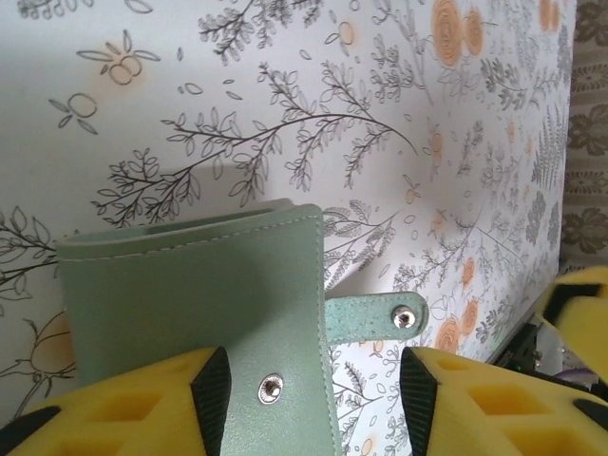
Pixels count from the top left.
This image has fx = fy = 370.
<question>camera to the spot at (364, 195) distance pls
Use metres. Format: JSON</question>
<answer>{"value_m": 0.17}</answer>
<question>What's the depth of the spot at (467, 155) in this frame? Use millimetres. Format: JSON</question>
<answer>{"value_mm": 252}</answer>
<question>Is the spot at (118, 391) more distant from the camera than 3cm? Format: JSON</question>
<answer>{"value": true}</answer>
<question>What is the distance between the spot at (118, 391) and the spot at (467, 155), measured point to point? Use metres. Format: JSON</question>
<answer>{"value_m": 0.25}</answer>
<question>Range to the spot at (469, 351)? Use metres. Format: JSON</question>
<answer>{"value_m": 0.29}</answer>
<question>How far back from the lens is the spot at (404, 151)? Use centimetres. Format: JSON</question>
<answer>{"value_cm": 19}</answer>
